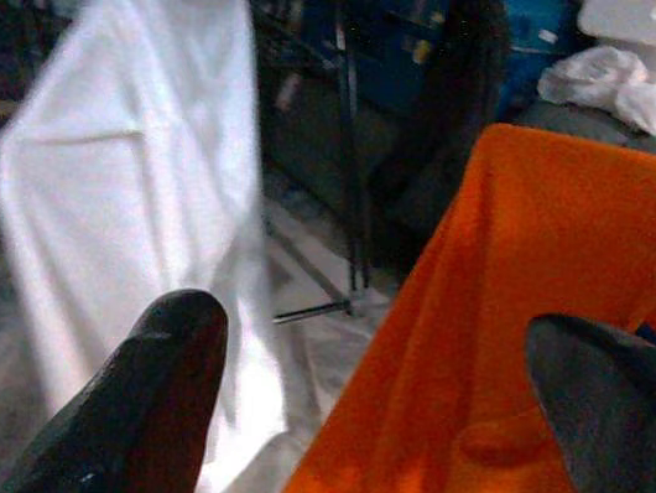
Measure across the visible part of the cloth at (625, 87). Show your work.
True size ≈ 9.8 cm
Edge pixels: (616, 116), (636, 56)
Apparent size = √((636 − 616)² + (116 − 56)²) = 63 px
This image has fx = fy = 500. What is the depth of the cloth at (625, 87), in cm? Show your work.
Distance = focal length × true size ÷ apparent size = 500 × 9.8 ÷ 63 = 77.8 cm
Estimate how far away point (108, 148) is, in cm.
32.5
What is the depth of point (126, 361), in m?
0.070
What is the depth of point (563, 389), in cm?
8.9
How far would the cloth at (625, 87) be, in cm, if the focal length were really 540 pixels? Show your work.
Distance = focal length × true size ÷ apparent size = 540 × 9.8 ÷ 63 = 84.0 cm
